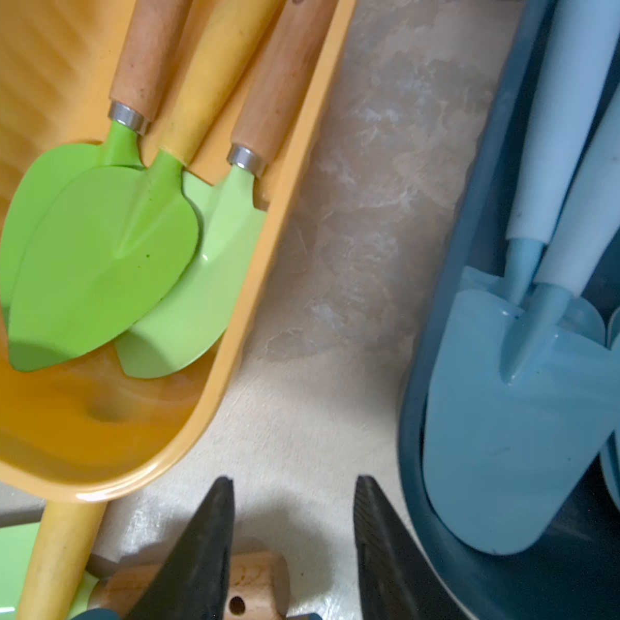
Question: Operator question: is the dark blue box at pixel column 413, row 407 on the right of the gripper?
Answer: Yes.

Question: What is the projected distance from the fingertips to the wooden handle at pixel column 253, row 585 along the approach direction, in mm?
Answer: Approx. 13 millimeters.

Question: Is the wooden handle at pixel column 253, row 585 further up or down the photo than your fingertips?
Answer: The wooden handle at pixel column 253, row 585 is further down in the photo.

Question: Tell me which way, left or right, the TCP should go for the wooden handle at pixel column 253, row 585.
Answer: Left, I think.

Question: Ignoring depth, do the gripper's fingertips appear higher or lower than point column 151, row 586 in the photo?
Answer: In the photo, the gripper's fingertips appear higher than point column 151, row 586.

